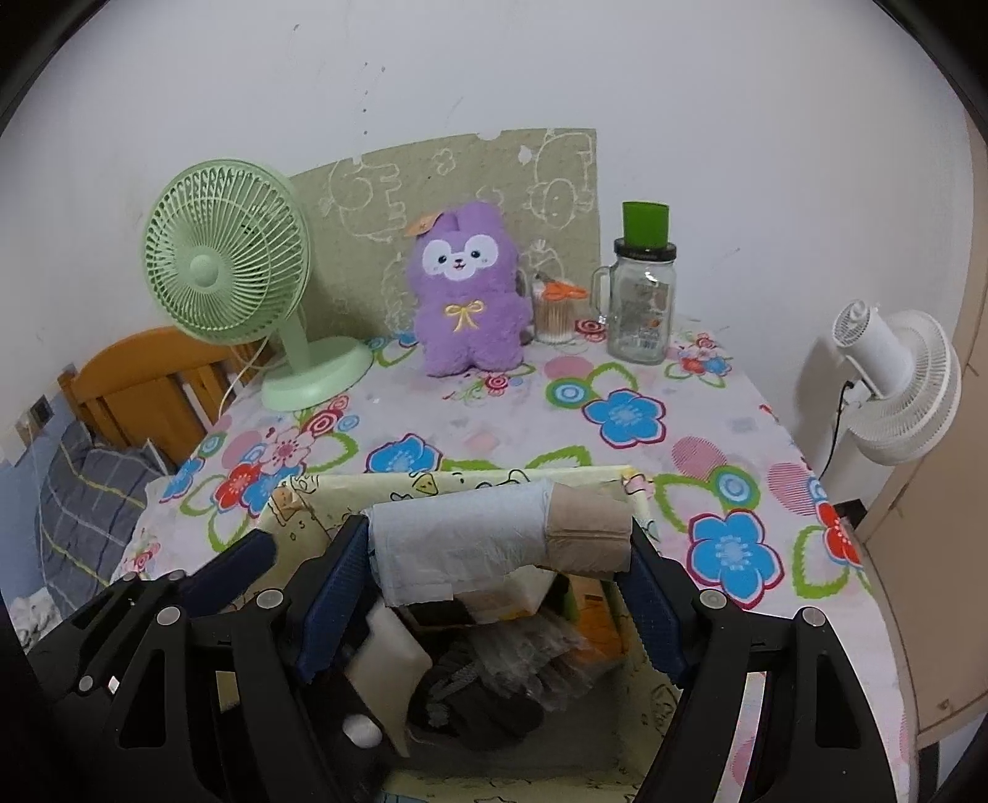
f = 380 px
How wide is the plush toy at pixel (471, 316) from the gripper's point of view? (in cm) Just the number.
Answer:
11.8
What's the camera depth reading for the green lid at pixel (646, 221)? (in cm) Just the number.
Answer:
33.1
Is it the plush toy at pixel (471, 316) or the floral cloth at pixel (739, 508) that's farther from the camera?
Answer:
plush toy
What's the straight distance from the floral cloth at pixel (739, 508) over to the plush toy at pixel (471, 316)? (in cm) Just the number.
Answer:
32.9
